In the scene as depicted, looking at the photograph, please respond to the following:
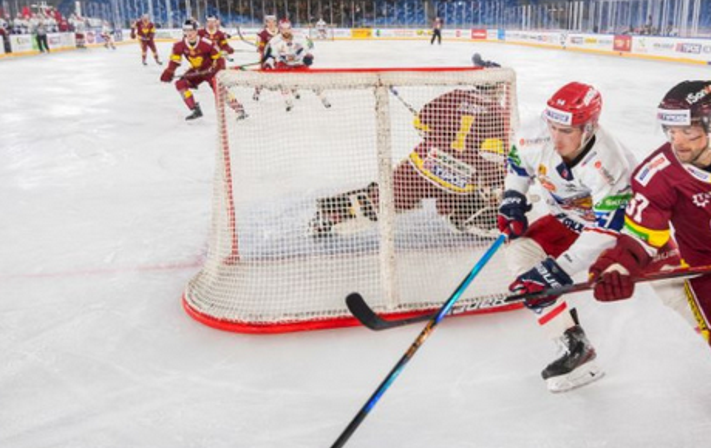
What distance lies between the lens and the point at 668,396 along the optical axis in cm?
237

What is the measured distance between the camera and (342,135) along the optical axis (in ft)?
13.5

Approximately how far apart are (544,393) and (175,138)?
618cm

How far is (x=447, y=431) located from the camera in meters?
2.31

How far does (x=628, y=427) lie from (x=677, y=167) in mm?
988

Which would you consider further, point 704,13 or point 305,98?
point 704,13

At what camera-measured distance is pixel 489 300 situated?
295cm

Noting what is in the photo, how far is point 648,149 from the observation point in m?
6.36

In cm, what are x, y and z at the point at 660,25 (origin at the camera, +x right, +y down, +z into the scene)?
(985, -640, 1834)

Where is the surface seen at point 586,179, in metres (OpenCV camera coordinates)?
(0.95, -0.18, 2.41)

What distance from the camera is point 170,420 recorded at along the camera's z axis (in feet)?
8.33

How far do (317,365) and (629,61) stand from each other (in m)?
17.3

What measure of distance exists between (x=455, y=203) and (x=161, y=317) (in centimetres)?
167

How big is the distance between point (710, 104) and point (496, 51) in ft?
68.5

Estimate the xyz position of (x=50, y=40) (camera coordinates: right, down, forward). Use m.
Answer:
(-10.11, -6.25, 22.32)

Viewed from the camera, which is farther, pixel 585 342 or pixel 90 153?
pixel 90 153

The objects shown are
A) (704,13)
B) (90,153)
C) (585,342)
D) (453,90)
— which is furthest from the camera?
(704,13)

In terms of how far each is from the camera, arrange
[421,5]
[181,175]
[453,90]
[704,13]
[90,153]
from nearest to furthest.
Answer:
[453,90] < [181,175] < [90,153] < [704,13] < [421,5]

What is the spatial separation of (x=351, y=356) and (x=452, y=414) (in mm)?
595

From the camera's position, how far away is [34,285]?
384 cm

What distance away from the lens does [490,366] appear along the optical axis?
2678 mm

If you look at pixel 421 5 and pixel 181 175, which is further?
pixel 421 5

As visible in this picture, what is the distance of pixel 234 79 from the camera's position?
3059mm
